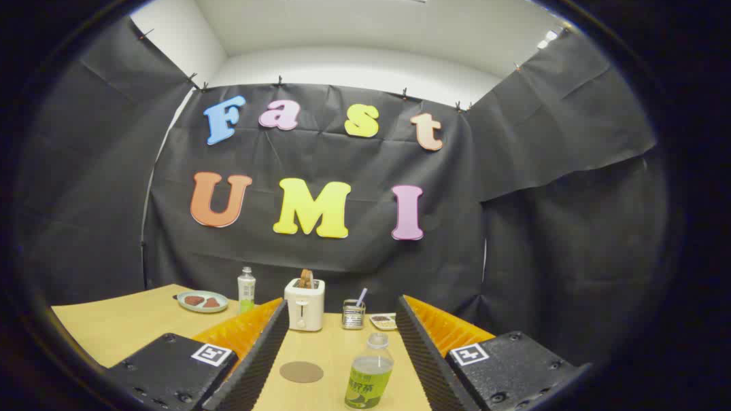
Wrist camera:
How far is the point seen at column 352, row 314 from me, looking through this camera? -> 25.4 in
Compute the depth of the spot at column 430, row 257 in camera coordinates. -> 38.2 in
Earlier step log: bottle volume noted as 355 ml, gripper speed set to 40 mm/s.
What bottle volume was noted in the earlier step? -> 355 ml
Identify the one closer to the camera: the coaster seen at column 300, row 371 or the toaster seen at column 304, row 305. -> The coaster
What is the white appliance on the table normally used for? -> Toasting bread
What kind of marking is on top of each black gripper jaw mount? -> A black and white square marker
how far away is the spot at column 477, row 219 from the camera in this shot -> 39.8 in
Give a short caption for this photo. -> Robot gripper facing a tabletop with colourful letters behind
